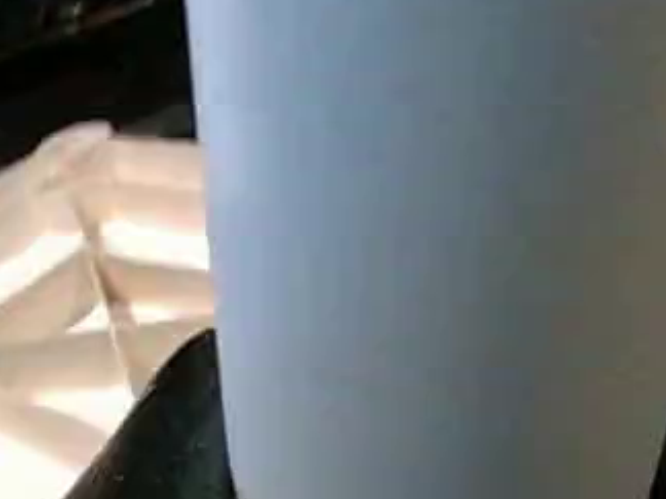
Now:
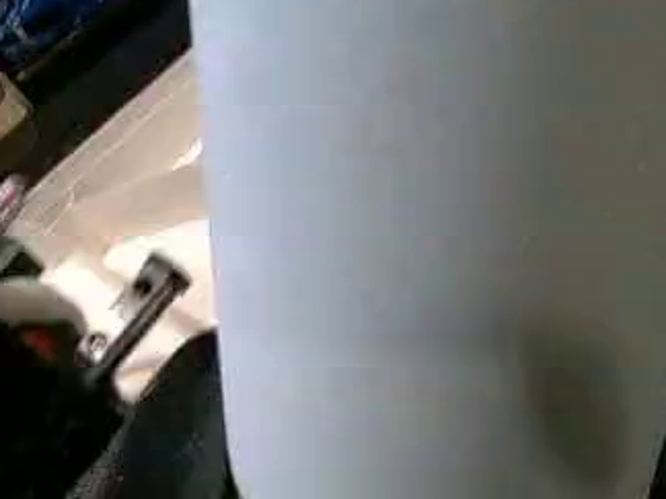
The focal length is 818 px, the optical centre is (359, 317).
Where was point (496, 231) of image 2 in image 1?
out of view
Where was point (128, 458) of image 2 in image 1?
on the gripper
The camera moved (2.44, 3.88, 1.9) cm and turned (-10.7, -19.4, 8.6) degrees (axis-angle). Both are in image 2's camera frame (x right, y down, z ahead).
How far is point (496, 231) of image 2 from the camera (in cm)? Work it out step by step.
Match in image 1: out of view, so can't triangulate
Depth: about 4.9 cm
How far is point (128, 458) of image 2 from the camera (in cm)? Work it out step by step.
Match in image 1: it moves with the camera, so can't triangulate
Depth: about 6.9 cm
